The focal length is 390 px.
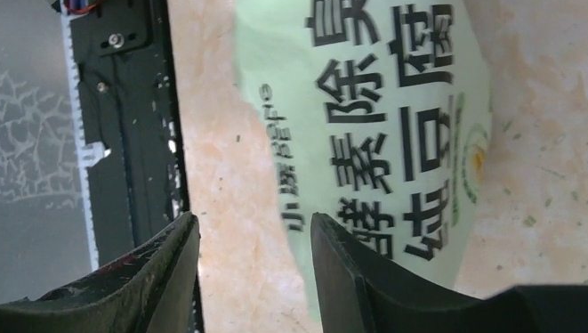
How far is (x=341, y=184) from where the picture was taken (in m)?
0.150

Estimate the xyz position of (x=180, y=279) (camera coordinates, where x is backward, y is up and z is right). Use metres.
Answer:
(-0.107, -0.032, -0.032)

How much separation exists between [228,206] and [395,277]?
27.2 centimetres

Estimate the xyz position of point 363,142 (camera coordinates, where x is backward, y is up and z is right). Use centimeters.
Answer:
(-14.0, 0.8, 2.4)

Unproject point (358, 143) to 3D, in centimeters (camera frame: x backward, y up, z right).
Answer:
(-14.1, 0.8, 2.3)

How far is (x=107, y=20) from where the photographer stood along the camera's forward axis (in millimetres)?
366

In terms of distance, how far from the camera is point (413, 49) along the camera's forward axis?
12.9 cm

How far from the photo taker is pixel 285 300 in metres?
0.334

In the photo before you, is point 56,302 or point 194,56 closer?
point 56,302

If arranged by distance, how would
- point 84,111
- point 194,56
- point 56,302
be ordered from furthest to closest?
1. point 84,111
2. point 194,56
3. point 56,302

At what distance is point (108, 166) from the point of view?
0.383 metres

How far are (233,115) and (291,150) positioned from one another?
0.616 ft

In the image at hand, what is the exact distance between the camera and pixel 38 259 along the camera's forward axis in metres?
0.430

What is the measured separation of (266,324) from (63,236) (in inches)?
9.97

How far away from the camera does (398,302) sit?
0.219ft

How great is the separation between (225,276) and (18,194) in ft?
0.938

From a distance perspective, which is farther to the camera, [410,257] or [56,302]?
[410,257]

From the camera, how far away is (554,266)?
0.265m

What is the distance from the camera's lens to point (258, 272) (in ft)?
1.119

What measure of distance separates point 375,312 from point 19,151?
1.621 ft

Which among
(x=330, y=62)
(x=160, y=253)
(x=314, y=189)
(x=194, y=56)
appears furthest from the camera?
(x=194, y=56)

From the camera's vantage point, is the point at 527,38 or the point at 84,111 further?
the point at 84,111

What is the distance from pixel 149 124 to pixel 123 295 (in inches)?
12.75
